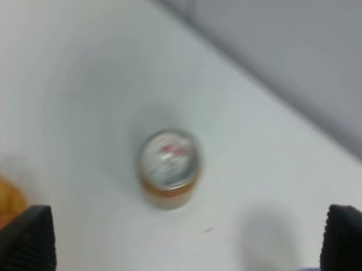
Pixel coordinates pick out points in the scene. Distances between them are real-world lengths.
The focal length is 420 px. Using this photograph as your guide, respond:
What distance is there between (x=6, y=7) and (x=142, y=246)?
0.37 metres

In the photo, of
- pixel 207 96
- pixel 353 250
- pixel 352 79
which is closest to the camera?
pixel 353 250

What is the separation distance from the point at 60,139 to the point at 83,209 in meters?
0.09

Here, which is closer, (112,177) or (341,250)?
(341,250)

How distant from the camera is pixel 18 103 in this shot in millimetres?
513

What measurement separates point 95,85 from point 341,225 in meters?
0.46

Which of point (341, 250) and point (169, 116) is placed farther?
point (169, 116)

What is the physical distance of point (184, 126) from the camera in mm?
518

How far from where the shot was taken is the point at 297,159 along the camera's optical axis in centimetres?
51.2

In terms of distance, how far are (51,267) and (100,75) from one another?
1.453ft

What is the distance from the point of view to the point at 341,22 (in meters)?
0.41

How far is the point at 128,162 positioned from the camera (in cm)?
49.3

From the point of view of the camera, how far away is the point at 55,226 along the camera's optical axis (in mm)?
455

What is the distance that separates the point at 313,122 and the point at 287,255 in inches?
6.84

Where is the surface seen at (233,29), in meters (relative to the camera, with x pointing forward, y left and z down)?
(0.541, -0.068, -0.137)

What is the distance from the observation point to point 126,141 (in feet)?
1.65

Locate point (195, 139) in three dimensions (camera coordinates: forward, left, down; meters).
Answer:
(0.512, -0.017, 0.005)

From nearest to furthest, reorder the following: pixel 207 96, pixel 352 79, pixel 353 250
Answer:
1. pixel 353 250
2. pixel 352 79
3. pixel 207 96

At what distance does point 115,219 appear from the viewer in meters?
0.46

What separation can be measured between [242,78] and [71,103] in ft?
0.72

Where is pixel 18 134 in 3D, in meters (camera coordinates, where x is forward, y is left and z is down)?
(0.496, 0.191, -0.002)

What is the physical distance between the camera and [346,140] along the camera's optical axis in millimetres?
519

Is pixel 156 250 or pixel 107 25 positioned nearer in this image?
pixel 156 250
